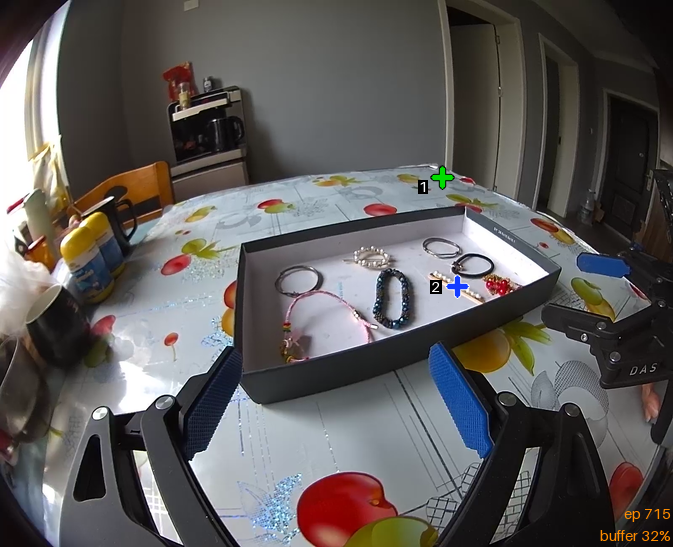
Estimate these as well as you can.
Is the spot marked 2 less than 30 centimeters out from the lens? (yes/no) Yes
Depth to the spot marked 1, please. 59.7 centimeters
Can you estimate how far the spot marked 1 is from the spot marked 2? 47.8 centimeters
